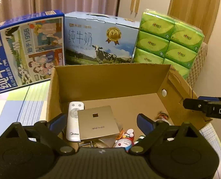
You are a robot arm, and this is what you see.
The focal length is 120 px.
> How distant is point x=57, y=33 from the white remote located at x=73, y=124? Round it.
25 centimeters
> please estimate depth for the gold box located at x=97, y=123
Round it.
27 centimeters
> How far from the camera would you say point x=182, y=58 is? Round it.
42 centimeters
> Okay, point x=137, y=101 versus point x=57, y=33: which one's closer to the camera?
Point x=57, y=33
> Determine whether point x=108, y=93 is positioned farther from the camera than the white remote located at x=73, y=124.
Yes
